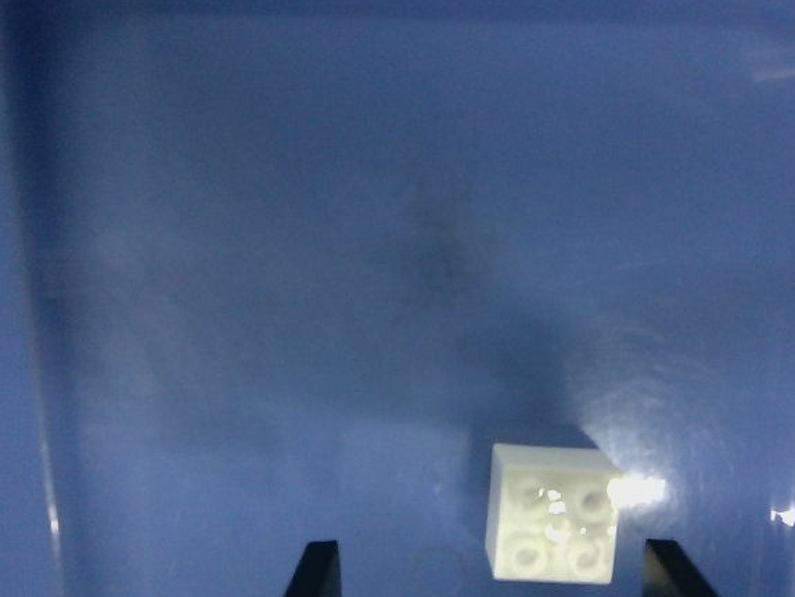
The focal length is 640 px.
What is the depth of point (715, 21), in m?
0.179
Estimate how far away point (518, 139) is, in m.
0.180
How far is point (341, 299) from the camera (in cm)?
18.4
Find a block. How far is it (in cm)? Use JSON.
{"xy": [551, 520], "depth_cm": 17.6}
